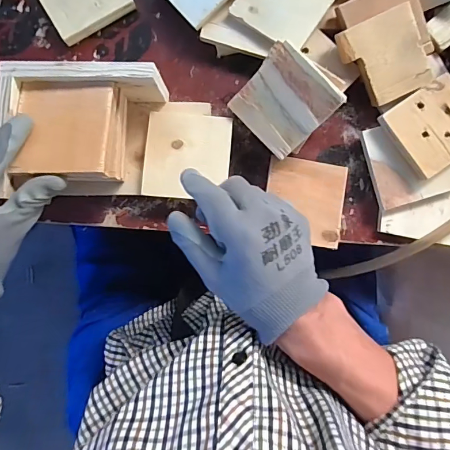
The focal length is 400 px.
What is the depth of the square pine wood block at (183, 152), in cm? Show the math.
Edge pixels: (144, 153), (230, 153)
Actual span ≈ 9.2 cm
Span in pixels = 230 − 144 = 86 px
Depth = focal length × actual span ÷ span in pixels = 400 × 9.2 ÷ 86 = 42.8 cm
